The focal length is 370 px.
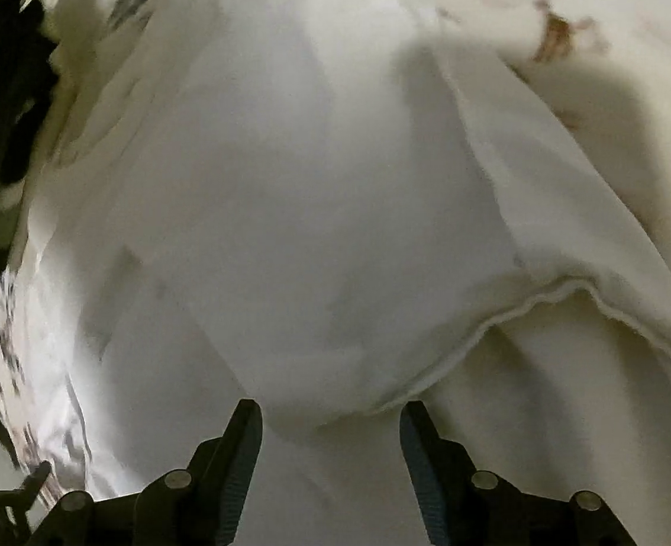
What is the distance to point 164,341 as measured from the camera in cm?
18.7

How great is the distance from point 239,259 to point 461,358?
104 mm

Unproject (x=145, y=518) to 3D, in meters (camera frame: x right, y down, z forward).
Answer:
(-0.040, 0.050, 0.055)

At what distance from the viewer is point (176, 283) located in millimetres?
181

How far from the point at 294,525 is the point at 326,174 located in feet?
0.572

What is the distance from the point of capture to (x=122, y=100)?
0.696ft

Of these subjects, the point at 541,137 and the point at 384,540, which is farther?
the point at 384,540

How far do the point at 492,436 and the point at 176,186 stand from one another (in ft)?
0.627

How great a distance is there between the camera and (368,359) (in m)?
0.136

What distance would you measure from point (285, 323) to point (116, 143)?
189 millimetres

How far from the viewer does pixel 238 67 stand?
0.163m

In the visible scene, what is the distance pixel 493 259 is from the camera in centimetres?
11.2

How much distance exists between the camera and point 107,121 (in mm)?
220

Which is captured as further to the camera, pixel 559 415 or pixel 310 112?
pixel 310 112

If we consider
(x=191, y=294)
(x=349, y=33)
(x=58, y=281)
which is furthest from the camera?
(x=58, y=281)

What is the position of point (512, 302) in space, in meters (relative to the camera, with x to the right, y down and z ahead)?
(0.059, 0.008, 0.110)

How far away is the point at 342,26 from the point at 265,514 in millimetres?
250

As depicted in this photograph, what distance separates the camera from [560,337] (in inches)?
4.19

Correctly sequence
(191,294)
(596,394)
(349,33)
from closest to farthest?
(596,394)
(349,33)
(191,294)

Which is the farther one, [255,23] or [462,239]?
[255,23]

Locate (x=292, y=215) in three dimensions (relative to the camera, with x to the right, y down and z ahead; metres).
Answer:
(-0.018, -0.024, 0.150)

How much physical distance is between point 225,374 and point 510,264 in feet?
0.452

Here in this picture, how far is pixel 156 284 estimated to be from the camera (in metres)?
0.189
